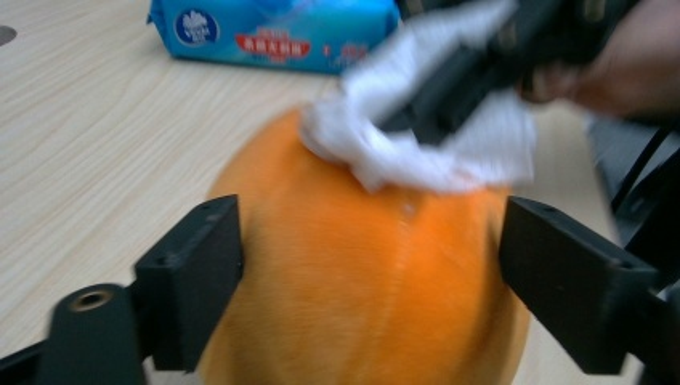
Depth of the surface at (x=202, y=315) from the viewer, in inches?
approx. 2.7 in
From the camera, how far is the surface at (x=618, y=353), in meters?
approx. 0.064 m
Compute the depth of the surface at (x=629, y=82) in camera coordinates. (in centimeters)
approx. 15.0 cm
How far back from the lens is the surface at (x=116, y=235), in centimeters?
approx. 18.7 cm
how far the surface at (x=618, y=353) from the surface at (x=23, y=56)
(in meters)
approx. 0.411 m
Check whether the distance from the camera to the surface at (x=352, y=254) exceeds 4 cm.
yes
